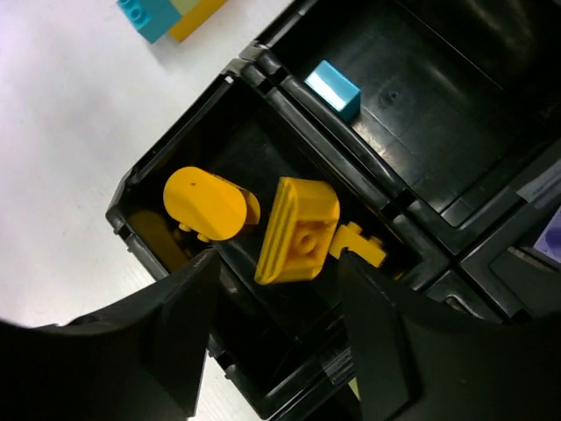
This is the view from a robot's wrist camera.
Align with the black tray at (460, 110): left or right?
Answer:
right
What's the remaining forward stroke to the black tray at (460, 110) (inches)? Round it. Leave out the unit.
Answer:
5
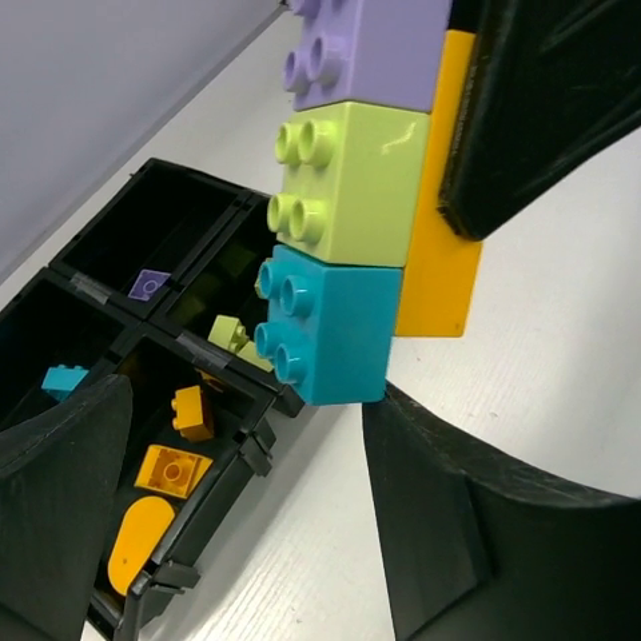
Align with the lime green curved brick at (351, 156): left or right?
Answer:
right
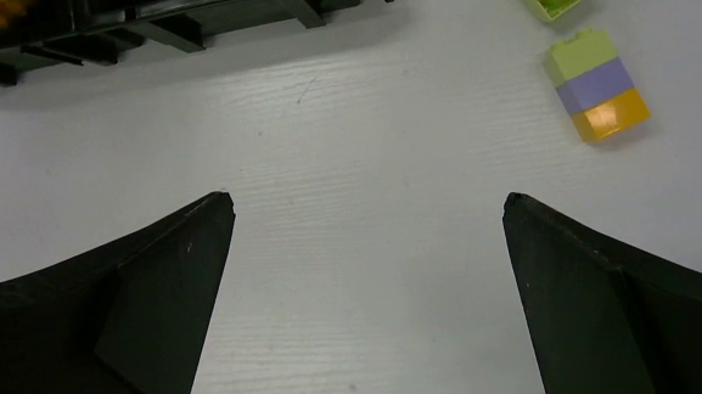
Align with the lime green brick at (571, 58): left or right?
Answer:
right
